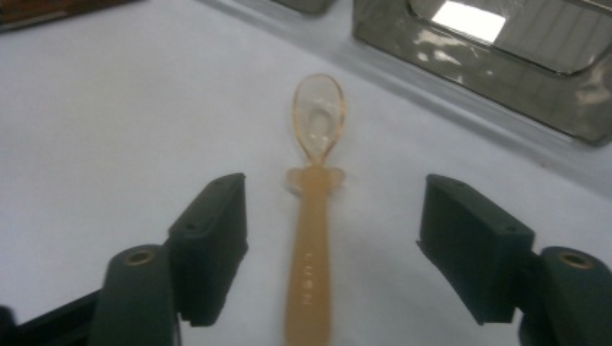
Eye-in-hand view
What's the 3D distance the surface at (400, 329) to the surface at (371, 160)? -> 78 millimetres or so.
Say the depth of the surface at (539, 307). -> The depth is 61 millimetres.
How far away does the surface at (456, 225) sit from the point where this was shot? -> It's about 81 millimetres away.
